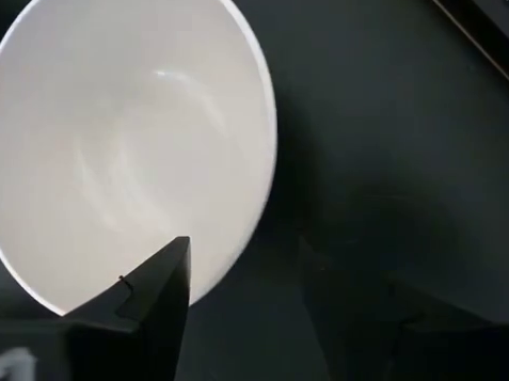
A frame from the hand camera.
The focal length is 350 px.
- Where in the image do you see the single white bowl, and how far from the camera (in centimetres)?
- (124, 146), 20 centimetres
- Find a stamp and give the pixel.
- I don't see the stamp anywhere in the frame.
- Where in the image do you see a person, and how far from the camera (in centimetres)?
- I can't spot any person.
